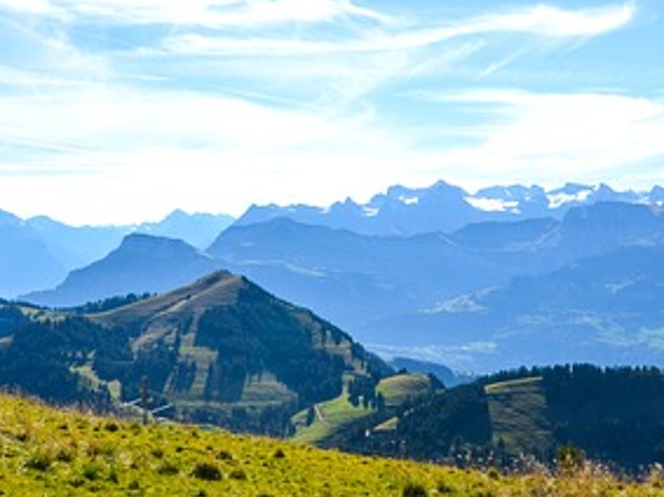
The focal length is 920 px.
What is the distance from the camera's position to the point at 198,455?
31.5 m

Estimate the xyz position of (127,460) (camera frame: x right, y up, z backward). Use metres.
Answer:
(-6.39, -6.55, -28.93)

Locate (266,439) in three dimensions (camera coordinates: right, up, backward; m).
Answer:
(-2.84, -7.98, -39.48)

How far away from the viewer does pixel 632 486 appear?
31.1 metres

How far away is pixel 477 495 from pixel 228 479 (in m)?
7.47

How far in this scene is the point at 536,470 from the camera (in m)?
34.3

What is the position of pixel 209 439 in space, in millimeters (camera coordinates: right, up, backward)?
(-4853, -7439, -36655)

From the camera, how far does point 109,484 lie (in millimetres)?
25587

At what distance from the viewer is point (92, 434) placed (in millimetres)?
33527

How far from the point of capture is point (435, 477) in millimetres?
31424

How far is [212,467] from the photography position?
2867cm

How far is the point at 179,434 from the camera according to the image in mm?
36957

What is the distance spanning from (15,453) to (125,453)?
3.49 metres

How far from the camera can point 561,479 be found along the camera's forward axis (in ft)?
106

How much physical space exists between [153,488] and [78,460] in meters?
3.36

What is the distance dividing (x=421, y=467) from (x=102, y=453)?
470 inches
